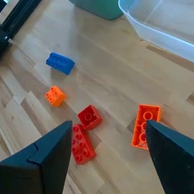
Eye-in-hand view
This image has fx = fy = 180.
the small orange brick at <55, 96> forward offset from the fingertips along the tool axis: 246 mm
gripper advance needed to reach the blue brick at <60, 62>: 296 mm
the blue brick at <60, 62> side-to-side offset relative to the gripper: 88 mm left
